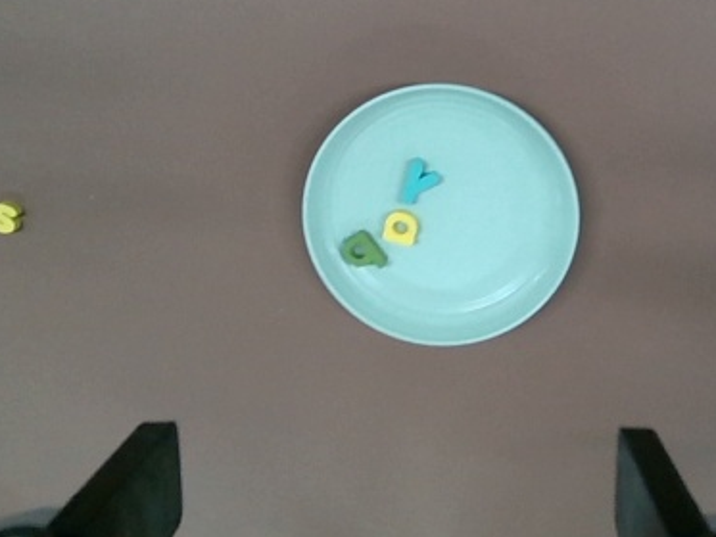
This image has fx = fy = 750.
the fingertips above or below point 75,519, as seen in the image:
Above.
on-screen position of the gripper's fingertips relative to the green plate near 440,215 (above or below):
Below.
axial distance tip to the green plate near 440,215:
39.0 centimeters.
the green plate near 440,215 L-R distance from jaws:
Right 0.4 centimeters.
